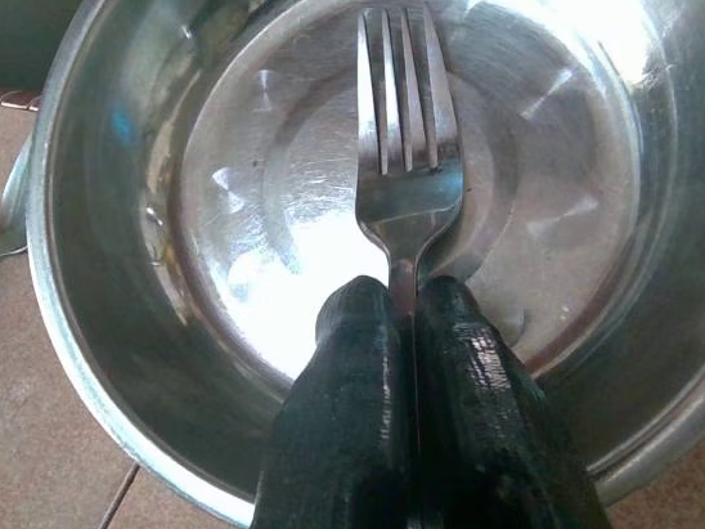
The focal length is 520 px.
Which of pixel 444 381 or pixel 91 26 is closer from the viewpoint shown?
pixel 444 381

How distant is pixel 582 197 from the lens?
123mm

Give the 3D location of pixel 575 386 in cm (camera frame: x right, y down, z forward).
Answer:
(4.6, 2.5, 10.6)

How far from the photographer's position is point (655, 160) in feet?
0.39

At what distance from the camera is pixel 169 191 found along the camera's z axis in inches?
5.66

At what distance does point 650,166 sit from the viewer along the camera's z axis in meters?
0.12

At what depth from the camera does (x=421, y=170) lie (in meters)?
0.12

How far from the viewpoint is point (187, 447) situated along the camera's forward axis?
0.348ft

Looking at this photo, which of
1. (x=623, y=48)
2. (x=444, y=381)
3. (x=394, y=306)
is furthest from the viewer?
(x=623, y=48)

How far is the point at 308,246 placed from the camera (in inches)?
5.27

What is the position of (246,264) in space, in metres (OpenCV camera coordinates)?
(-0.028, 0.000, 0.137)

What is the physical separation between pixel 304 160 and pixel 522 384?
92 mm

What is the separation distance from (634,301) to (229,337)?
9.6 cm

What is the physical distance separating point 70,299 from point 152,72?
64 millimetres

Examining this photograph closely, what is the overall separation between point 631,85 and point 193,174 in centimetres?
11.5

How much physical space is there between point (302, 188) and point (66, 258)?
60mm

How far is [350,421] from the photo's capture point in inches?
2.37

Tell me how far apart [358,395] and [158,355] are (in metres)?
0.08

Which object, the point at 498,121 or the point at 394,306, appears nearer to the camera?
the point at 394,306

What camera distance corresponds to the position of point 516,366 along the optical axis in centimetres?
7.0

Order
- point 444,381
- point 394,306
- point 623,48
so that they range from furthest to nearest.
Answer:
point 623,48
point 394,306
point 444,381

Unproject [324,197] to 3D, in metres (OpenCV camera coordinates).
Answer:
(-0.007, -0.017, 0.135)

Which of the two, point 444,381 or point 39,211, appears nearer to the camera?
point 444,381
